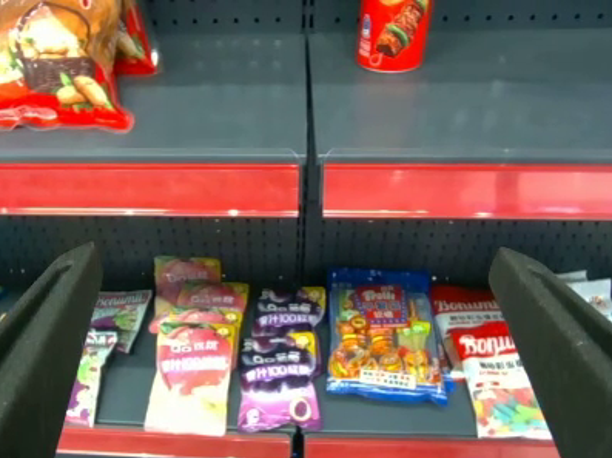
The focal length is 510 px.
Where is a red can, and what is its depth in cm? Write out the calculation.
Pixel: (393, 22)
Edges: (359, 36), (426, 36)
Size in pixels = 426 - 359 = 67 px
Physical size: about 6.2 cm
Depth = focal length * physical size / size in pixels = 510 * 6.2 / 67 = 47.2 cm
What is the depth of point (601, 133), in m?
0.389
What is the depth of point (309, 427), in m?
0.660
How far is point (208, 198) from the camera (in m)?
0.387
